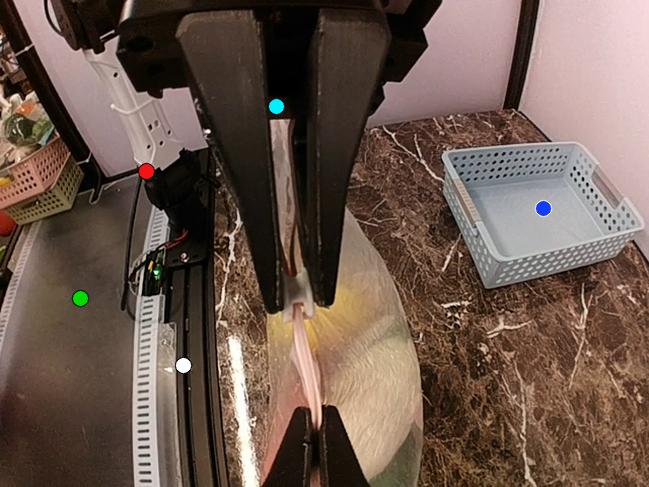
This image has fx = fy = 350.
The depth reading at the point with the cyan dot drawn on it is 11.6 cm.
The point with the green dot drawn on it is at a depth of 49.8 cm.
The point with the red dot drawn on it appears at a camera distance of 43.3 cm.
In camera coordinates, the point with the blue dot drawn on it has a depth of 49.7 cm.
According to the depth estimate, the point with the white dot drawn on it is 41.3 cm from the camera.
